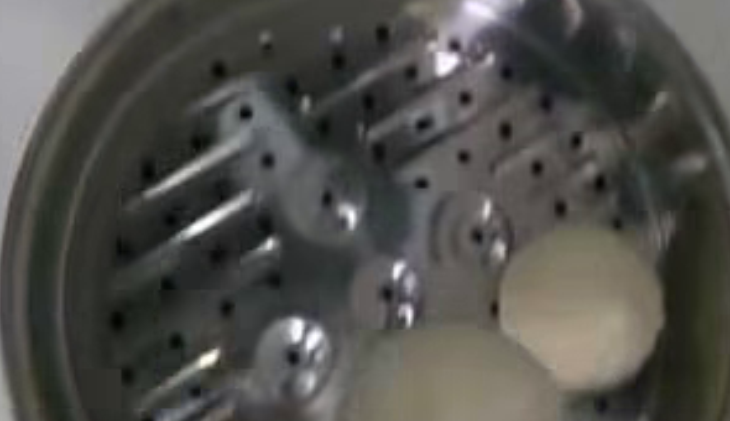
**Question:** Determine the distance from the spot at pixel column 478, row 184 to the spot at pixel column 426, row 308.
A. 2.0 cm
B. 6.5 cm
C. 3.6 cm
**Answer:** B

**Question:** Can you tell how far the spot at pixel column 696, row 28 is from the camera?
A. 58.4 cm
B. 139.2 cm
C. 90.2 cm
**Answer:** A

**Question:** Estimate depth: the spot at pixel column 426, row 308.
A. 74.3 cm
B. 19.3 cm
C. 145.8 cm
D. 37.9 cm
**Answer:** D

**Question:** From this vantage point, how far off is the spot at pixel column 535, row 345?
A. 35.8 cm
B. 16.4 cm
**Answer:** A

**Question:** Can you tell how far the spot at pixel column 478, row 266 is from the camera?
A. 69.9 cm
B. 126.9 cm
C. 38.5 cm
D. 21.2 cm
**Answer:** C

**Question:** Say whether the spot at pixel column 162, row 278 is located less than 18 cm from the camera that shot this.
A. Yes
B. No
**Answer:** B

